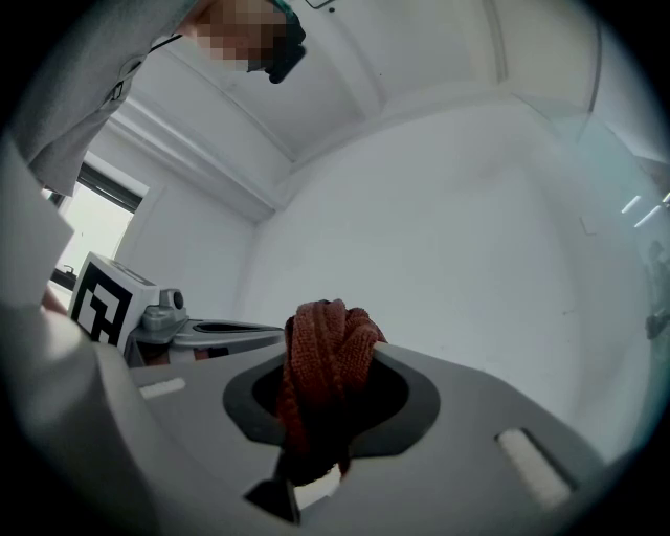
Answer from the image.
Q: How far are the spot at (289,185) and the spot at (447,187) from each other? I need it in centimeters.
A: 139.1 cm or so.
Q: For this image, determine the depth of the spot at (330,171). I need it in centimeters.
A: 116.8 cm, roughly.
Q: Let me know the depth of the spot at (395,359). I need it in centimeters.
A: The spot at (395,359) sits about 7.3 cm away.
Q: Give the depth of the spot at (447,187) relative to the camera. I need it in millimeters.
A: Looks like 591 mm.
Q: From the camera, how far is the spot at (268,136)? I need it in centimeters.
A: 167.3 cm from the camera.
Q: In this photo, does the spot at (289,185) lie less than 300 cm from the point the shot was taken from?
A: Yes
